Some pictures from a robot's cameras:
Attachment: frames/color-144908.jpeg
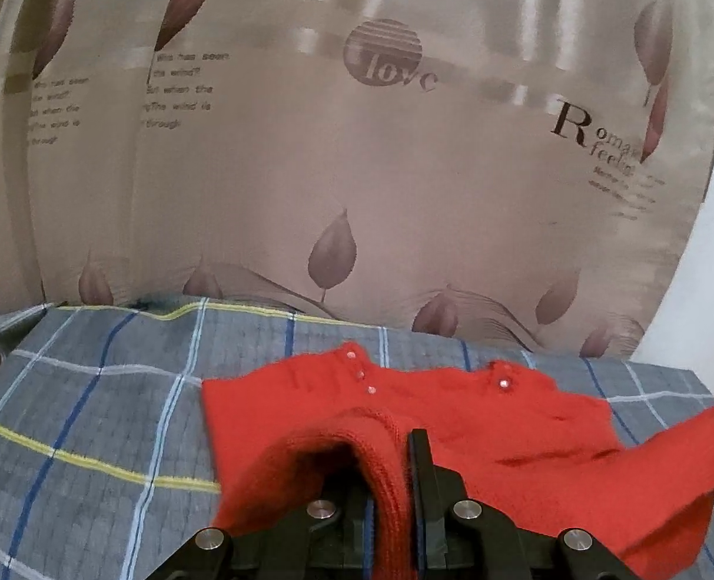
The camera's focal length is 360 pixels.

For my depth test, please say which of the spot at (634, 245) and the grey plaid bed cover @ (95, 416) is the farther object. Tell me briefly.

the spot at (634, 245)

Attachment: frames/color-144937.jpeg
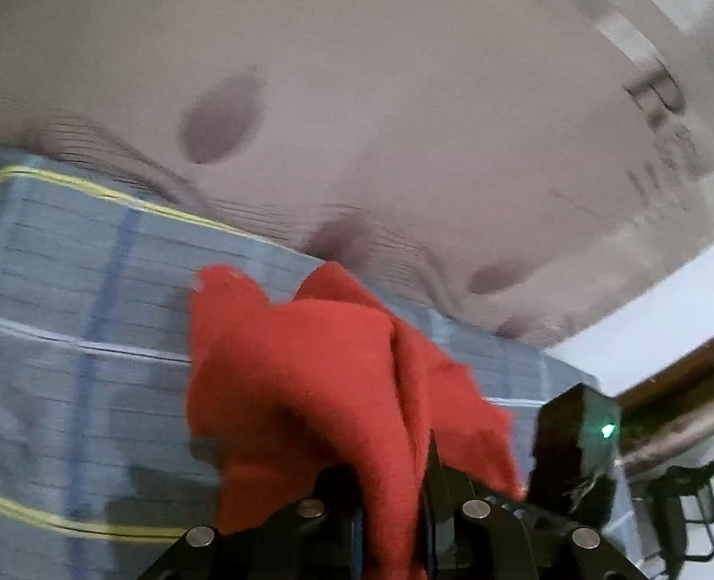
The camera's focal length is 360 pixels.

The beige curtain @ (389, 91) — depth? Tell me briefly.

Around 8.4 in.

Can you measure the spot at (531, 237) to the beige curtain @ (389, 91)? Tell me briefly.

I get 7.1 in.

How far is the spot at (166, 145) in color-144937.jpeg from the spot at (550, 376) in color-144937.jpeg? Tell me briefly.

Just about 21.7 in.

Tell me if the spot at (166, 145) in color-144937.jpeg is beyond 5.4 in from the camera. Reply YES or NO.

YES

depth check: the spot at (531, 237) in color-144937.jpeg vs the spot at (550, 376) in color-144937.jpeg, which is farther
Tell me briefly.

The spot at (550, 376) in color-144937.jpeg, by depth.

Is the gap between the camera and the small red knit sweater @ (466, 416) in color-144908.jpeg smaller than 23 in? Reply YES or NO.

YES

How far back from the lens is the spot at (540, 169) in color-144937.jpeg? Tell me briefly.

Roughly 9.5 in.

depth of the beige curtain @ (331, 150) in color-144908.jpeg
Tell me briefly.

Approximately 13.5 in.

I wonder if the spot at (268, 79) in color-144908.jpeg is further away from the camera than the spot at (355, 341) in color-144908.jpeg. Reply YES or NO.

NO

